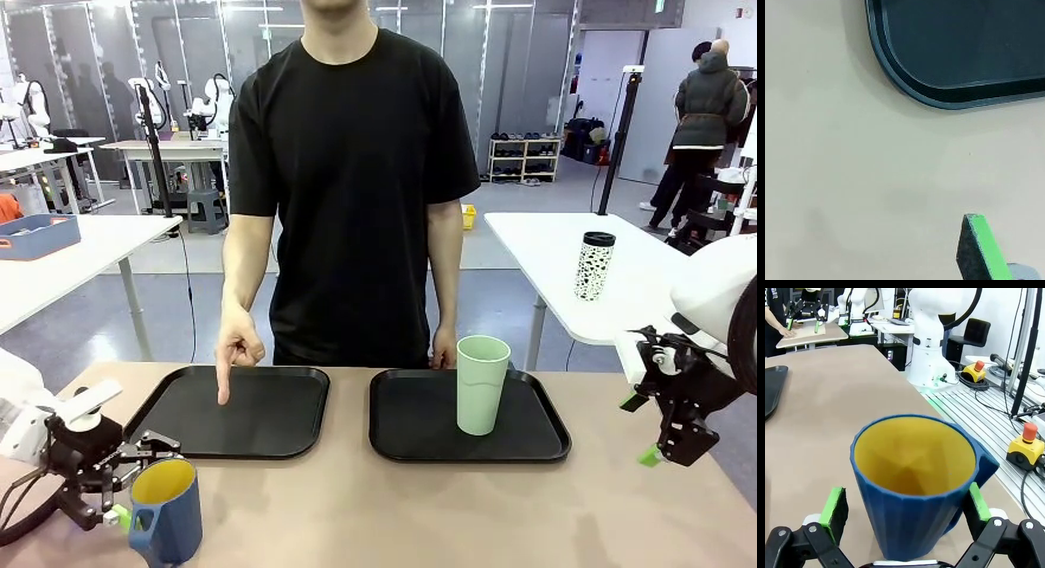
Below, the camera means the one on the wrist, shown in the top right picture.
Q: How far is the spot at pixel (808,66) to the spot at pixel (794,224) (mm)? Digits only.
A: 108
Q: is the camera less than 440 millimeters away from the spot at pixel (885,152)
A: Yes.
Q: Say the depth of the spot at pixel (802,121). In mm, please. Digits only.
A: 248
Q: How much distance separates the camera from the spot at pixel (973,25) (mm)? Digits only.
A: 280
Q: Give me the range from the camera to the spot at pixel (808,66). In mm, please. Digits only.
A: 246
Q: How far does the camera sit from the spot at pixel (794,224) (mm)? Digits only.
A: 252
Q: What's the range from the camera to the spot at pixel (889,71) (mm)? Digits only.
A: 251
